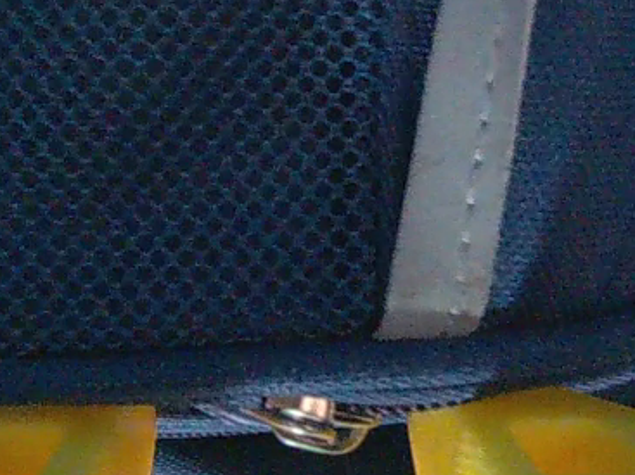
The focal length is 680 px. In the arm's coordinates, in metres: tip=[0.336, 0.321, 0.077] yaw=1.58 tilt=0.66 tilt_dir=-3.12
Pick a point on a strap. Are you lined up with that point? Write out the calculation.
Strap: at (442, 265)
Where the gripper would land if lowered straight down: (284, 392)
Gap right in the image: about 0.017 m
Gap up in the image: about 0.017 m
Image right, in the arm's axes = (cos(yaw), sin(yaw)) = (cos(1.58), sin(1.58)) = (-0.009, 1.000)
Image up, in the arm's axes = (-sin(yaw), cos(yaw)) = (-1.000, -0.009)
Move = gap right * image right + gap up * image up = 0.017 * (-0.009, 1.000) + 0.017 * (-1.000, -0.009) = (-0.017, 0.017) m
Goal = tip + move = (0.336, 0.321) + (-0.017, 0.017) = (0.319, 0.338) m
Distance to move = sqrt((-0.017)^2 + 0.017^2) = 0.024 m
Lined up (within 0.02 m)? 0.024 >= 0.02, so no
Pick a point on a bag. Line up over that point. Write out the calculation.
Bag: at (139, 38)
Where the gripper would land if lowered straight down: (284, 392)
Gap right in the image: about -0.017 m
Gap up in the image: about 0.043 m
Image right, in the arm's axes = (cos(yaw), sin(yaw)) = (cos(1.58), sin(1.58)) = (-0.009, 1.000)
Image up, in the arm's axes = (-sin(yaw), cos(yaw)) = (-1.000, -0.009)
Move = gap right * image right + gap up * image up = -0.017 * (-0.009, 1.000) + 0.043 * (-1.000, -0.009) = (-0.043, -0.017) m
Goal = tip + move = (0.336, 0.321) + (-0.043, -0.017) = (0.293, 0.304) m
Distance to move = sqrt((-0.043)^2 + (-0.017)^2) = 0.046 m
Lined up already (within 0.02 m)? 0.046 >= 0.02, so no
